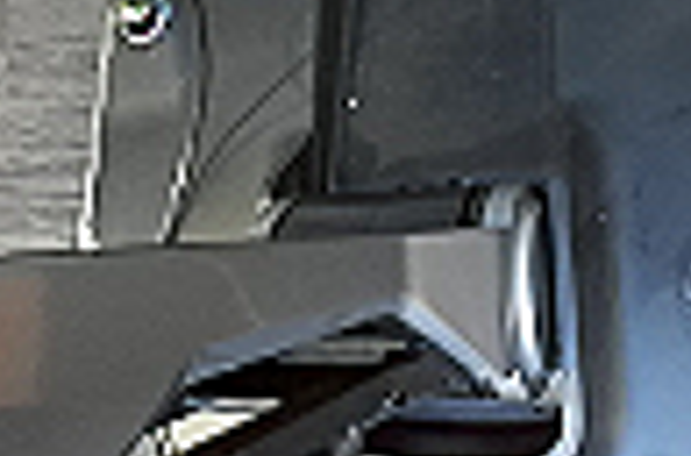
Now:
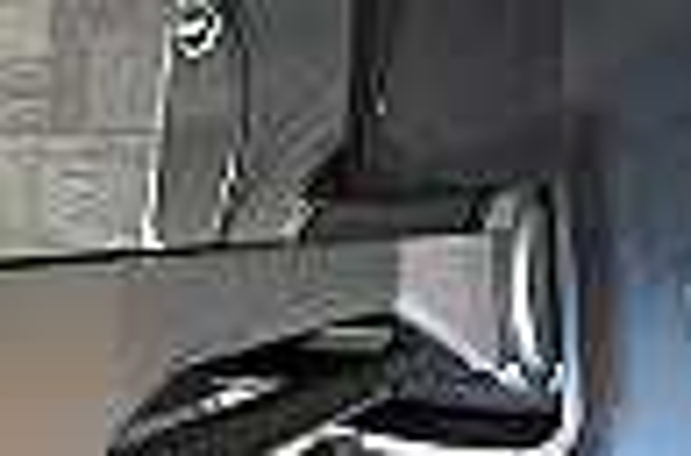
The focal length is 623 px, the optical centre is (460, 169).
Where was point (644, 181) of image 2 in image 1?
[640, 177]
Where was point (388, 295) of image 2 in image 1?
[395, 297]
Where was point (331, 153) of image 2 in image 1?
[296, 150]
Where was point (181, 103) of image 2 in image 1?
[124, 97]
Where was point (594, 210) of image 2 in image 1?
[587, 209]
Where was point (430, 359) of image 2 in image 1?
[436, 368]
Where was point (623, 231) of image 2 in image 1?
[617, 231]
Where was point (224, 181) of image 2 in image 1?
[174, 183]
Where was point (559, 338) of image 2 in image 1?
[557, 344]
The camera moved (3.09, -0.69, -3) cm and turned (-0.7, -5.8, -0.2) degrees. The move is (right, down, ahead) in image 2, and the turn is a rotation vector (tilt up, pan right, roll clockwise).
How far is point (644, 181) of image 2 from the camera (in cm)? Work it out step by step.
In image 1: (640, 177)
Lens distortion: small
With the camera's turn undone = (640, 177) rotated by (0.7, 5.8, 0.2) degrees = (711, 170)
Disparity in x = 711 - 644 = 67 px
Pixels from centre = 711 - 460 = 251 px
Depth = (focal length * move right - pixels from centre * move ahead) / disparity = (623 * 3.09 - 251 * (-3)) / 67 = (1925.07 - (-753)) / 67 = 2678.07 / 67 = 40.0 cm
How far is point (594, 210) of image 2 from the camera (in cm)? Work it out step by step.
In image 1: (587, 209)
Lens distortion: small
With the camera's turn undone = (587, 209) rotated by (0.7, 5.8, 0.2) degrees = (654, 203)
Disparity in x = 654 - 594 = 60 px
Pixels from centre = 654 - 460 = 194 px
Depth = (focal length * move right - pixels from centre * move ahead) / disparity = (623 * 3.09 - 194 * (-3)) / 60 = (1925.07 - (-582)) / 60 = 2507.07 / 60 = 41.8 cm
